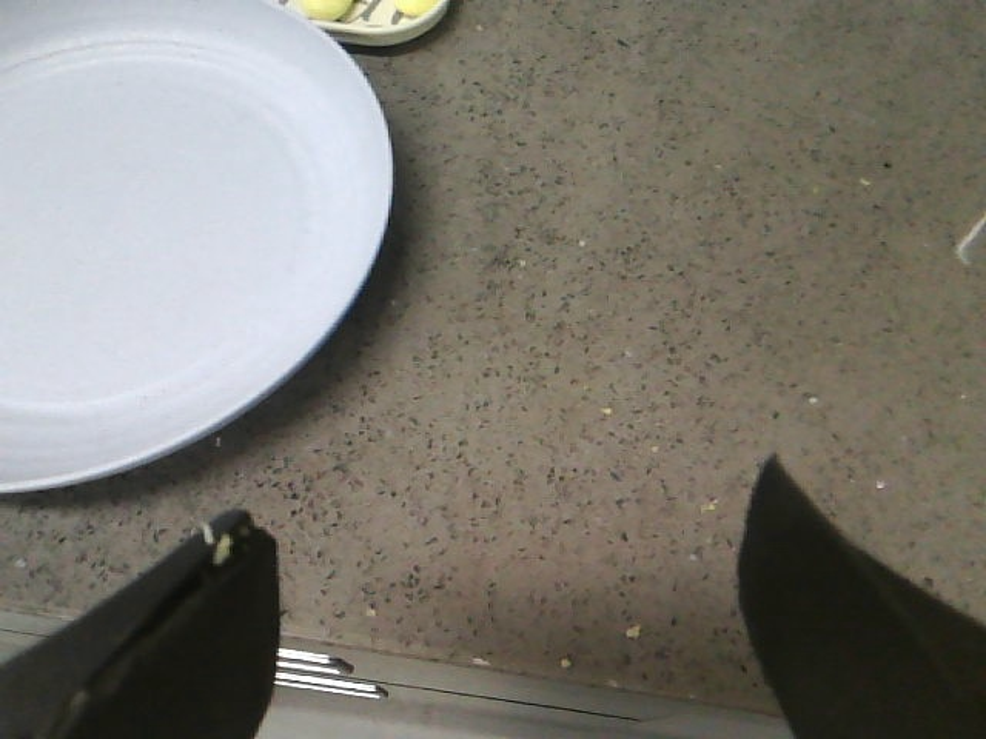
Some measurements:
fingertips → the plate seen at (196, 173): 0.250 metres.
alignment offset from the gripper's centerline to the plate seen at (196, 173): 0.123 metres to the left, 0.030 metres up.
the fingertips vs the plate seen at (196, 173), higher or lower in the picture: Lower.
